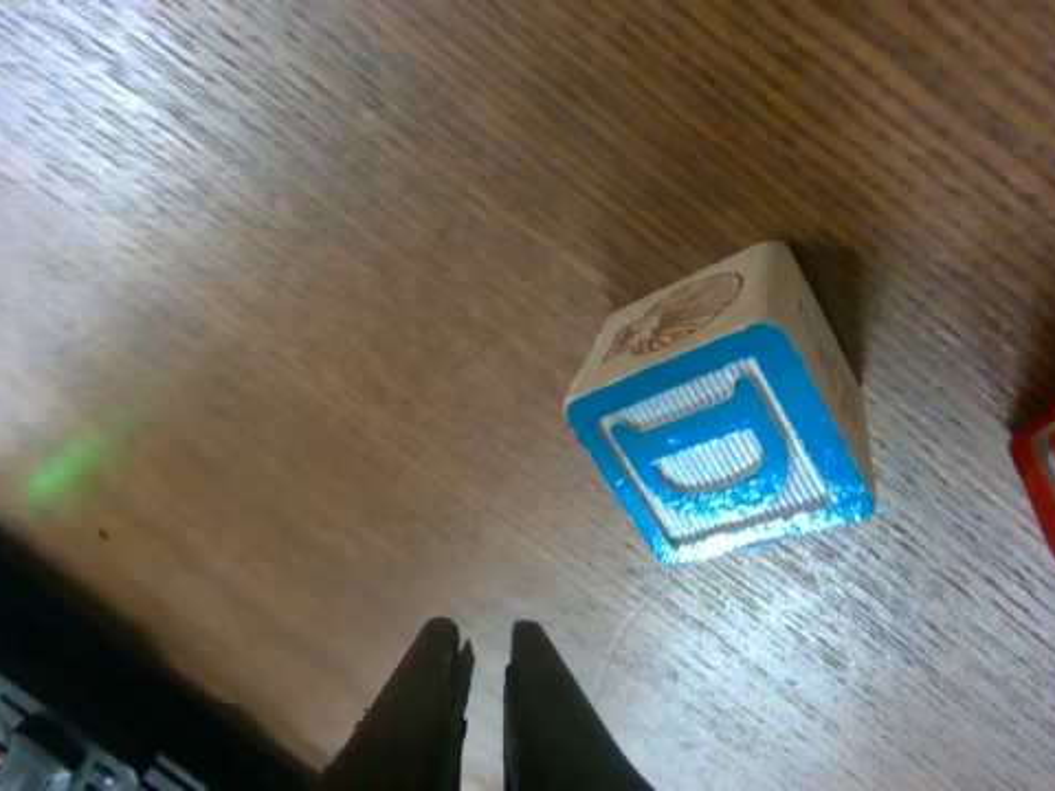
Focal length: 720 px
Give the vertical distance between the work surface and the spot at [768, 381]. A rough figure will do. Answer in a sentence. Relative to the work surface, the height of the spot at [768, 381] is 28 mm.
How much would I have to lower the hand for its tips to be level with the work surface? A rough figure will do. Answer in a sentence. The fingertips are 50 mm off the work surface.
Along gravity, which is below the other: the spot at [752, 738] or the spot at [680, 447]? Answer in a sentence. Of the spot at [752, 738] and the spot at [680, 447], the spot at [752, 738] is lower.
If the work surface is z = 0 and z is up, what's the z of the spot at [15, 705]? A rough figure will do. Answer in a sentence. The spot at [15, 705] is 29 mm above the work surface.
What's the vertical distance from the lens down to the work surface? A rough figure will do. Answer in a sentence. The camera is 109 mm above the work surface.
